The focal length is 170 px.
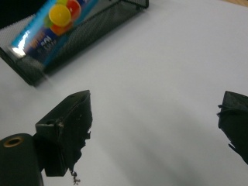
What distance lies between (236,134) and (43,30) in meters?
0.302

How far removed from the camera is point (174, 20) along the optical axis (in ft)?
1.191

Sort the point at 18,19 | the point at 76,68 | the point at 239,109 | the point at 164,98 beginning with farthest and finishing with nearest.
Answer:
the point at 18,19
the point at 76,68
the point at 164,98
the point at 239,109

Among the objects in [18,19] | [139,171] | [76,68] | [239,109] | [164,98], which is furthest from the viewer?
[18,19]

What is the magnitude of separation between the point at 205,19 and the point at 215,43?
0.082 meters

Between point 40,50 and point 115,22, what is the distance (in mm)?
178

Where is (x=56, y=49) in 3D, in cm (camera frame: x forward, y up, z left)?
(30.8, 7.7, 11.9)

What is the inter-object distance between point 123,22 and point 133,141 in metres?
0.284

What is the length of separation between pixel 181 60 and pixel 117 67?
0.113m

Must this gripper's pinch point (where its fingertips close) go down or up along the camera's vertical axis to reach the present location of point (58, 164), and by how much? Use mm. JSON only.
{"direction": "down", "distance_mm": 22}

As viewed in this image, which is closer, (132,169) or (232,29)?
(132,169)

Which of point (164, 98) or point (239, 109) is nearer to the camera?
point (239, 109)

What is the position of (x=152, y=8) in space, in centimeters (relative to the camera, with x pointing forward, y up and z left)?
(40.9, 21.0, -7.0)

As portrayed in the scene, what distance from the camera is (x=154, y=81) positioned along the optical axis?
267 mm

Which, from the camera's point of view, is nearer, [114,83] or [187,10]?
[114,83]

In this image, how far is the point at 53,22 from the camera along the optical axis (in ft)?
0.932

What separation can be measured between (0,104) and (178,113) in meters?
0.289

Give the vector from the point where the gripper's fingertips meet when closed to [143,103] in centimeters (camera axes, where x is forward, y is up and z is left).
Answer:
(13.4, -0.9, -1.0)

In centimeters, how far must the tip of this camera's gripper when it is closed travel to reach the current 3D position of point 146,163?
11.2

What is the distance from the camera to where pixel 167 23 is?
14.13 inches

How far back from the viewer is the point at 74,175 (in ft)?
0.641

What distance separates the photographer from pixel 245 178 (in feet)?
0.539

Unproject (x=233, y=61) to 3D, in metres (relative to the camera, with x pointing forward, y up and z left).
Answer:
(0.262, 0.052, -0.181)

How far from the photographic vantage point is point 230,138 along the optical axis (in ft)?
0.263

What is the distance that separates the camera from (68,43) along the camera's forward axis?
0.337 metres

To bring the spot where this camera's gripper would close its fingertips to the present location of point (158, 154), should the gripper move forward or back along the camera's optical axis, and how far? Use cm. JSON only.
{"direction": "forward", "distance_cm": 8.6}

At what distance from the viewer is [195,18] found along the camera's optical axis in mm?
353
